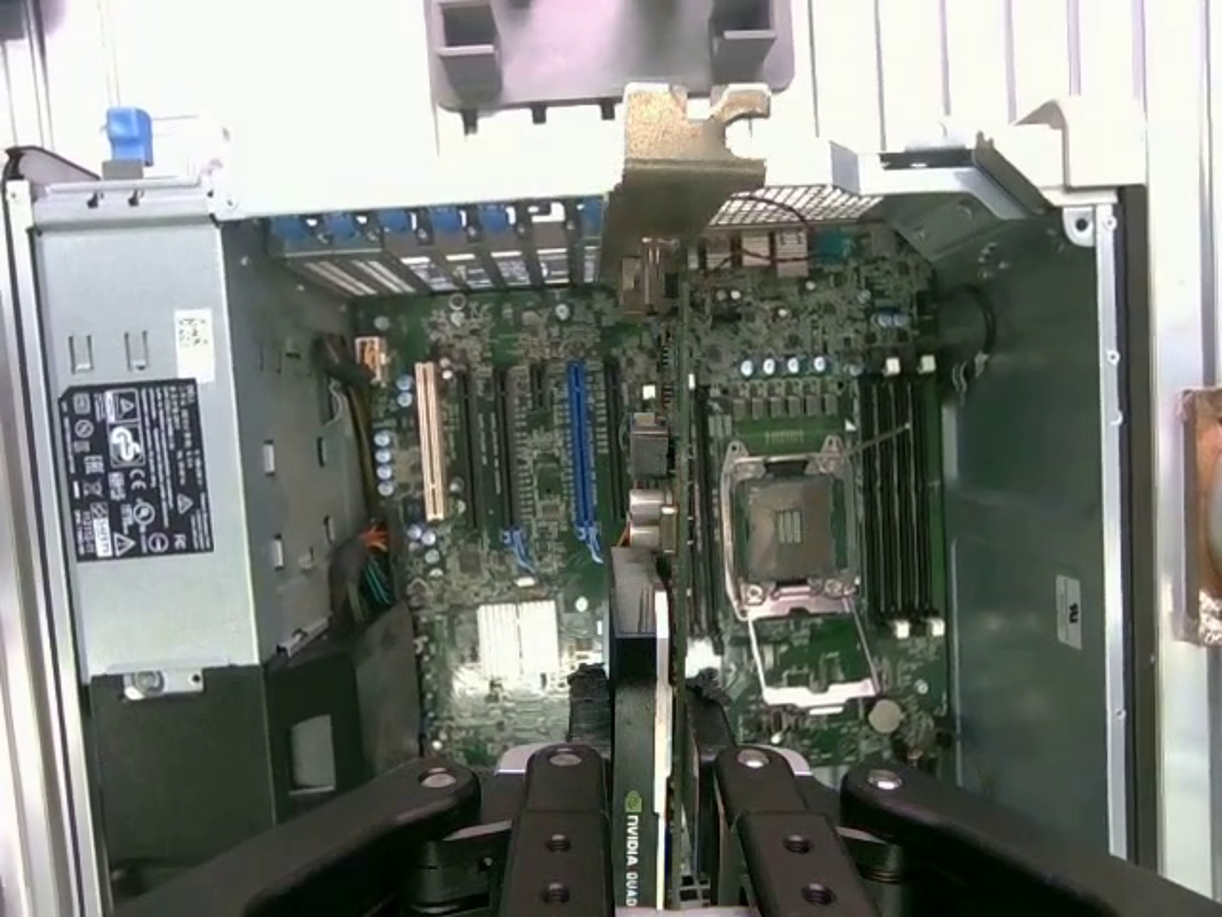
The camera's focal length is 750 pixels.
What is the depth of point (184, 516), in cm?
27.4
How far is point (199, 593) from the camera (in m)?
0.28
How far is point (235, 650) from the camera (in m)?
0.28
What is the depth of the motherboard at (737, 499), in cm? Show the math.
True span ≈ 31.5 cm
Edge pixels: (383, 515), (938, 491)
Apparent span = √((938 - 383)² + (515 - 491)²) = 556 px
Distance from the camera = focal length × true span / apparent span = 750 × 31.5 / 556 = 42.5 cm
